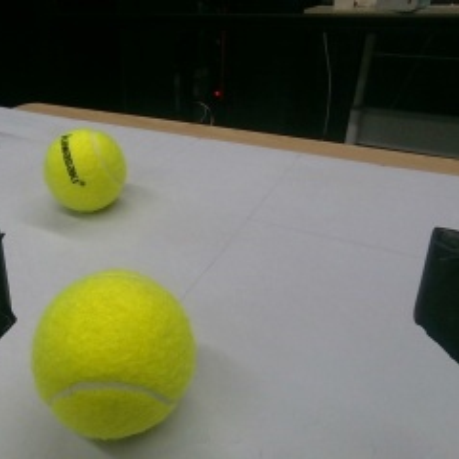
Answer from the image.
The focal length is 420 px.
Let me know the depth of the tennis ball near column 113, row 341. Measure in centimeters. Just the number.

14.4

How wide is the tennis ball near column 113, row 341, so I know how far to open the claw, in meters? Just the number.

0.061

